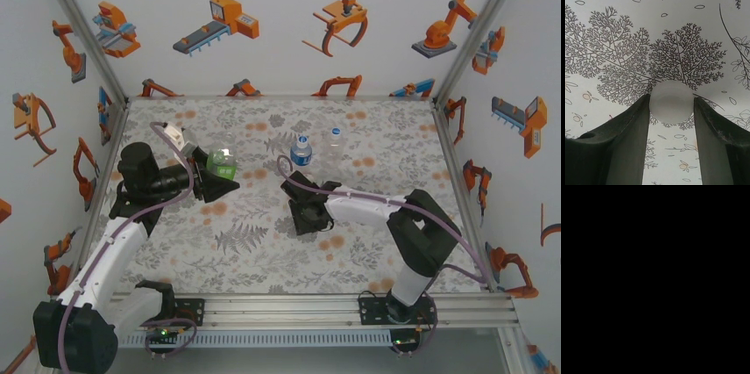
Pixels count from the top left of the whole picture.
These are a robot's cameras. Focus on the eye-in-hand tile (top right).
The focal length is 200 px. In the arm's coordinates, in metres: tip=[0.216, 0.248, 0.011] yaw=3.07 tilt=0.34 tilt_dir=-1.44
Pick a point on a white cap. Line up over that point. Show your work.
White cap: at (672, 101)
Going straight down, the gripper lands at: (671, 99)
Offset right in the image: about 0.001 m
Offset up in the image: about 0.007 m
Image right, in the arm's axes = (cos(yaw), sin(yaw)) = (cos(3.07), sin(3.07)) = (-0.997, 0.072)
Image up, in the arm's axes = (-sin(yaw), cos(yaw)) = (-0.072, -0.997)
Move = offset right * image right + offset up * image up = 0.001 * (-0.997, 0.072) + 0.007 * (-0.072, -0.997) = (-0.002, -0.007) m
Target = tip + move = (0.216, 0.248) + (-0.002, -0.007) = (0.214, 0.241) m
Distance to move = sqrt((-0.002)^2 + (-0.007)^2) = 0.007 m
Already lined up (within 0.02 m)? 0.007 < 0.02, so yes
